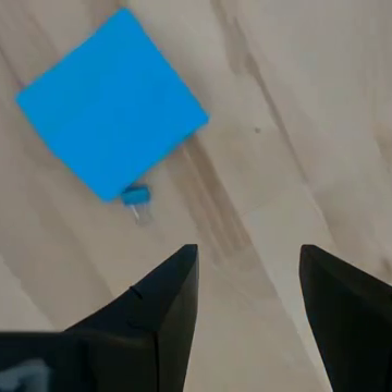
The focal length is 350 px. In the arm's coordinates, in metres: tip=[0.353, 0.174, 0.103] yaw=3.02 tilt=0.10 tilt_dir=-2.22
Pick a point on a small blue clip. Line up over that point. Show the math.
Small blue clip: pixel (136, 198)
Where the gripper would land: (221, 179)
Error right in the image: about -0.051 m
Error up in the image: about -0.010 m
Image right, in the arm's axes = (cos(yaw), sin(yaw)) = (cos(3.02), sin(3.02)) = (-0.993, 0.121)
Image up, in the arm's axes = (-sin(yaw), cos(yaw)) = (-0.121, -0.993)
Move = error right * image right + error up * image up = -0.051 * (-0.993, 0.121) + (-0.010) * (-0.121, -0.993) = (0.052, 0.004) m
New position = tip + move = (0.353, 0.174) + (0.052, 0.004) = (0.405, 0.178) m
Length of the move = sqrt(0.052^2 + 0.004^2) = 0.052 m
Lined up to begin with (within 0.02 m)? 0.052 >= 0.02, so no
